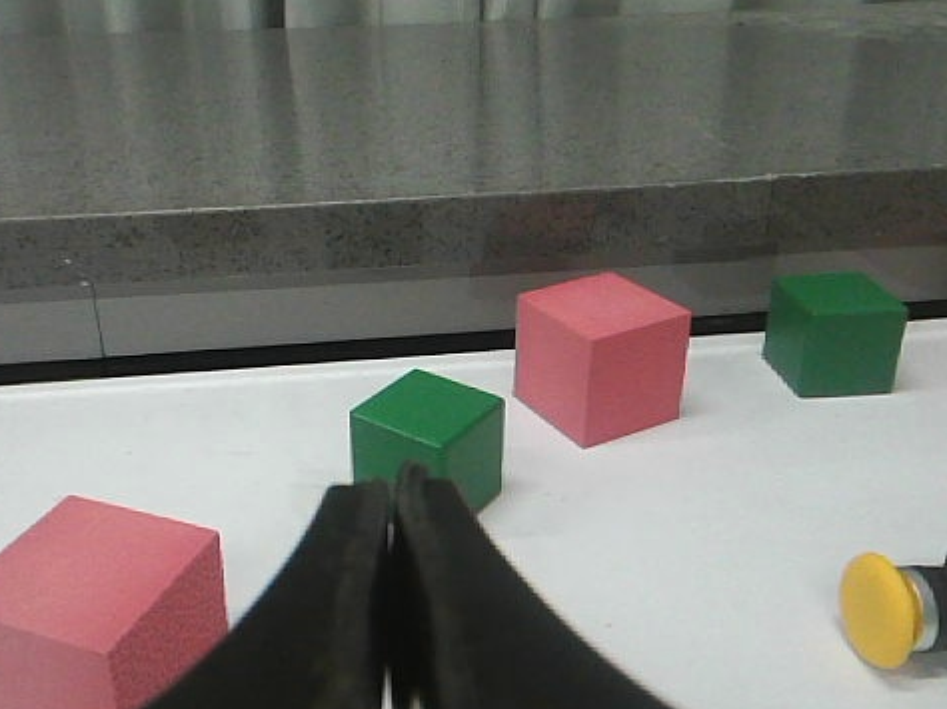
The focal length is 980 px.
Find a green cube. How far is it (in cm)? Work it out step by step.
Location: (434, 422)
Edge pixels: (350, 415), (501, 454)
Span in pixels = √((501 − 350)² + (454 − 415)²) = 156 px
Real span ≈ 6.7 cm
Distance from the camera = focal length × real span / span in pixels = 980 × 6.7 / 156 = 42.1 cm
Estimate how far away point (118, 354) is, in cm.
54.2
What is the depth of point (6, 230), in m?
0.50
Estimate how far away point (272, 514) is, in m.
0.43
